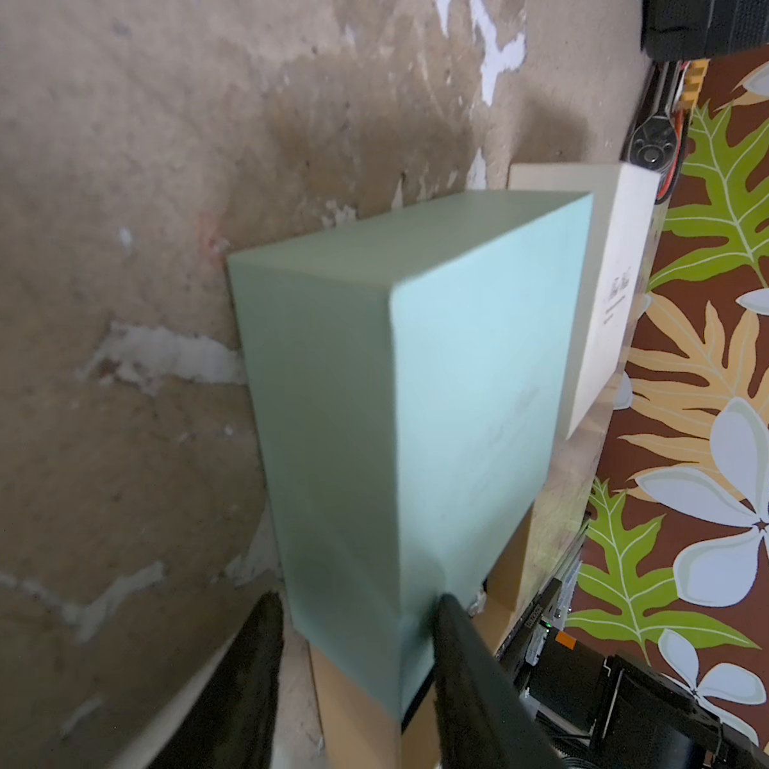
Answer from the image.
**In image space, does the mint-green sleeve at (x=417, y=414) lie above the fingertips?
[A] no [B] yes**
B

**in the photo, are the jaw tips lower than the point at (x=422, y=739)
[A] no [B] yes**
A

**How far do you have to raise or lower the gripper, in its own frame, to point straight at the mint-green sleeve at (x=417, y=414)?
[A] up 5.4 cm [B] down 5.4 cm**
A

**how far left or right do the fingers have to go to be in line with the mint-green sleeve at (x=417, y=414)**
right 0.8 cm

